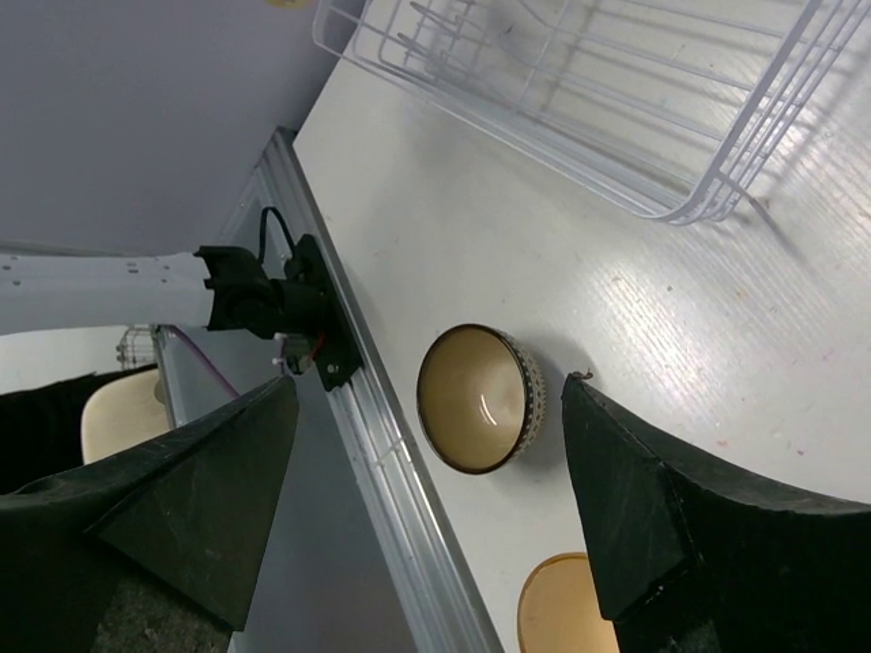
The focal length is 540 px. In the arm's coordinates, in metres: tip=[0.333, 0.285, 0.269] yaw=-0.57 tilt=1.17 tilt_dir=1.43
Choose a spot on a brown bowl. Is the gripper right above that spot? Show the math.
Brown bowl: at (482, 397)
Going straight down, the gripper lands at: (731, 389)
Error right in the image ≈ -0.192 m
Error up in the image ≈ -0.008 m
Image right, in the arm's axes = (cos(yaw), sin(yaw)) = (cos(-0.57), sin(-0.57)) = (0.842, -0.540)
Image up, in the arm's axes = (-sin(yaw), cos(yaw)) = (0.540, 0.842)
Move = error right × image right + error up × image up = -0.192 × (0.842, -0.540) + (-0.008) × (0.540, 0.842) = (-0.166, 0.097) m
New position = tip + move = (0.333, 0.285) + (-0.166, 0.097) = (0.167, 0.382) m
Length of the move = √((-0.166)² + 0.097²) = 0.192 m
Lined up (within 0.02 m)? 0.192 ≥ 0.02, so no
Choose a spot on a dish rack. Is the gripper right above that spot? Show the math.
Dish rack: at (660, 102)
Going straight down, the gripper lands at: (731, 389)
Error right in the image ≈ -0.033 m
Error up in the image ≈ 0.198 m
Image right, in the arm's axes = (cos(yaw), sin(yaw)) = (cos(-0.57), sin(-0.57)) = (0.842, -0.540)
Image up, in the arm's axes = (-sin(yaw), cos(yaw)) = (0.540, 0.842)
Move = error right × image right + error up × image up = -0.033 × (0.842, -0.540) + 0.198 × (0.540, 0.842) = (0.079, 0.185) m
New position = tip + move = (0.333, 0.285) + (0.079, 0.185) = (0.412, 0.470) m
Length of the move = √(0.079² + 0.185²) = 0.201 m
Lined up (within 0.02 m)? 0.201 ≥ 0.02, so no
